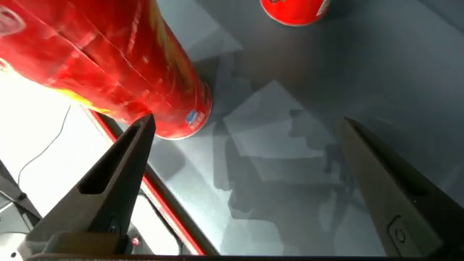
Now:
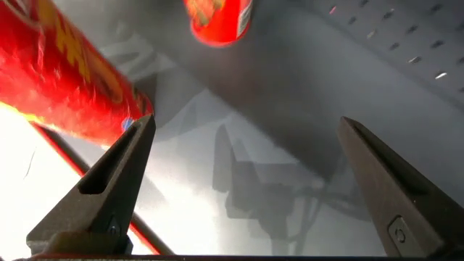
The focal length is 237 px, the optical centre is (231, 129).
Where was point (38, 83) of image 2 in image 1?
[123, 75]
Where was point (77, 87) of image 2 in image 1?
[160, 78]
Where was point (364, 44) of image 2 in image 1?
out of view
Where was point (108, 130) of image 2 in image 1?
[175, 124]
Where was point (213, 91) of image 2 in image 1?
[281, 84]
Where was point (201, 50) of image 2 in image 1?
[271, 33]
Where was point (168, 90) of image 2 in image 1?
[230, 77]
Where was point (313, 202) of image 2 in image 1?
hidden
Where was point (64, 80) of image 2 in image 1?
[149, 70]
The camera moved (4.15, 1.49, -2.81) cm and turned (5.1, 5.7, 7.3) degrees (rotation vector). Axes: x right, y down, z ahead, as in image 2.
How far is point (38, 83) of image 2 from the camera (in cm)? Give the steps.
Same point in image 1: (123, 75)
Lens distortion: small
With the camera's turn undone = (123, 75) rotated by (-5.1, -5.7, -7.3) degrees = (90, 111)
Shift in x = 90 - 38 = 52 px
Pixels from centre = 90 - 231 = -141 px
Depth = (focal length * move right - pixels from centre * move ahead) / shift = (237 * 4.15 - (-141) * (-2.81)) / 52 = (983.55 - 396.21) / 52 = 587.34 / 52 = 11.3 cm
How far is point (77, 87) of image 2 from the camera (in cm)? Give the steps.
Same point in image 1: (160, 78)
Lens distortion: small
With the camera's turn undone = (160, 78) rotated by (-5.1, -5.7, -7.3) degrees = (130, 109)
Shift in x = 130 - 77 = 53 px
Pixels from centre = 130 - 231 = -101 px
Depth = (focal length * move right - pixels from centre * move ahead) / shift = (237 * 4.15 - (-101) * (-2.81)) / 53 = (983.55 - 283.81) / 53 = 699.74 / 53 = 13.2 cm
